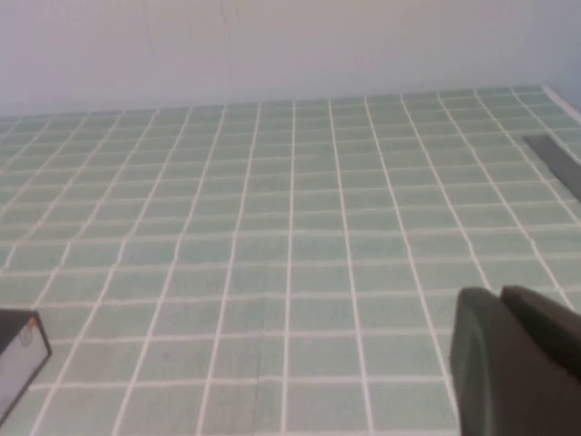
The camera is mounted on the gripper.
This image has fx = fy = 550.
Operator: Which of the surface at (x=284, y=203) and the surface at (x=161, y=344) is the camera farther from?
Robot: surface at (x=284, y=203)
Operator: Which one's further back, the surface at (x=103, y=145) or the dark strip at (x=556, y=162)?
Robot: surface at (x=103, y=145)
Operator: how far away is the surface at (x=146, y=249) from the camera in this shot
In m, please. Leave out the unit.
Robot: 0.498
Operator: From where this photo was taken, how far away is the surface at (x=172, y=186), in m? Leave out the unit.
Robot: 0.607
